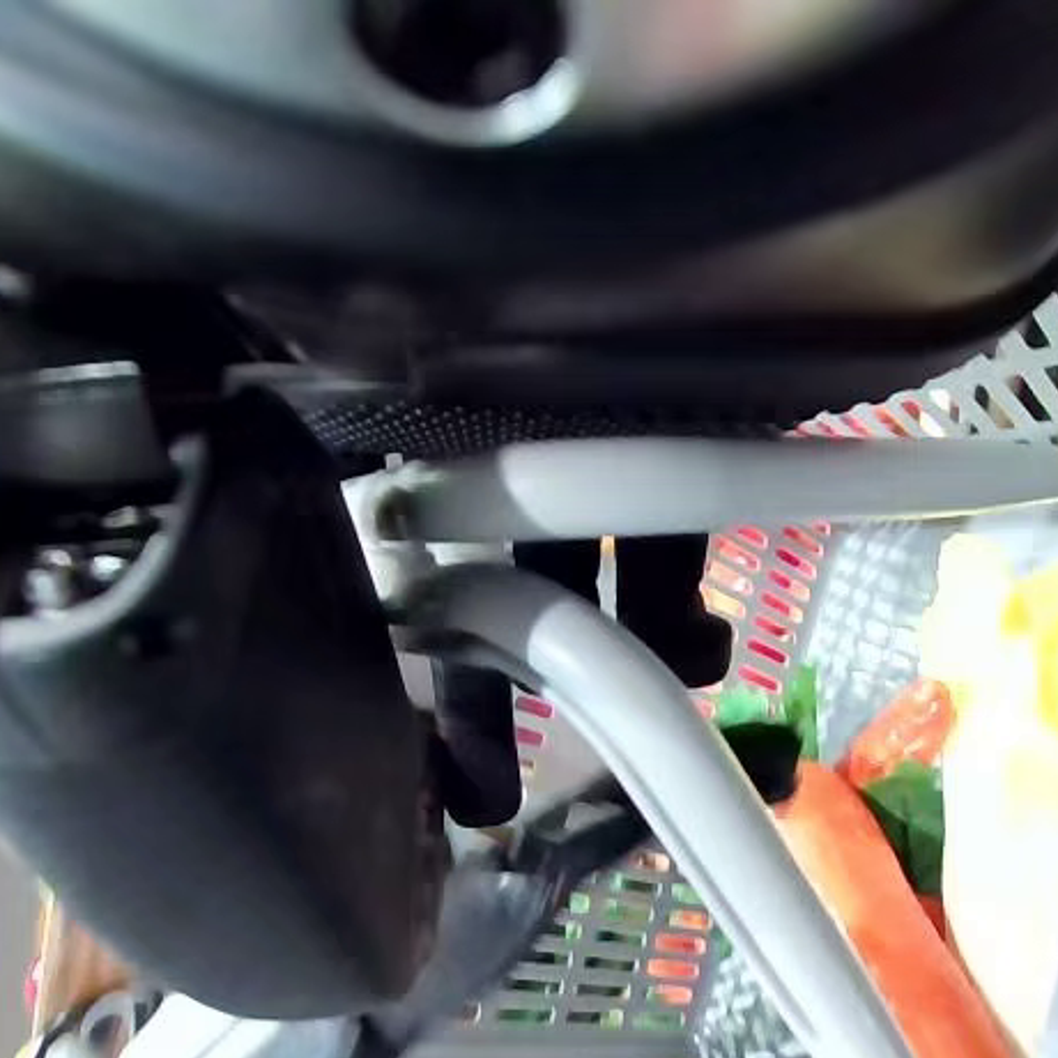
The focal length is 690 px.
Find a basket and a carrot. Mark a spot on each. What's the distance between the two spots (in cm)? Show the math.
Basket: at (629, 1006), depth ≈ 33.0 cm
Carrot: at (909, 730), depth ≈ 31.0 cm
Gap in the image plane ≈ 18.3 cm
Depth gap = 33.0 − 31.0 = 2.0 cm
Total distance = √(gap in the image plane² + depth gap²) = √(18.3² + 2.0²) = 18.4 cm
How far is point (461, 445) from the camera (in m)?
0.068
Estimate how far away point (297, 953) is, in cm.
6.6
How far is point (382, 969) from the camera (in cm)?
7.4
